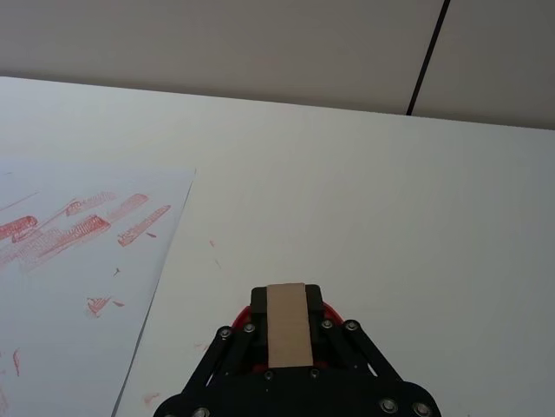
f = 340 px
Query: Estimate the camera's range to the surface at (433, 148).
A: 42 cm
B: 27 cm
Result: B
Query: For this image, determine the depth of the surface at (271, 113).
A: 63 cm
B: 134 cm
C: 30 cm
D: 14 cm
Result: C
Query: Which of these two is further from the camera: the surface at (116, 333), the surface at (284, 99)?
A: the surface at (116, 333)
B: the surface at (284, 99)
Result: B
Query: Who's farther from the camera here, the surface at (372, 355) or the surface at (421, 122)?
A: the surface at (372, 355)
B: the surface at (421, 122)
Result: B
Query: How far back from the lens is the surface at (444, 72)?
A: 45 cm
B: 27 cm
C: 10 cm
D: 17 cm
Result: B
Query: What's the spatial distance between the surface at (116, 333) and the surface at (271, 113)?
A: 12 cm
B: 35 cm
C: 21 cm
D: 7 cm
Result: C
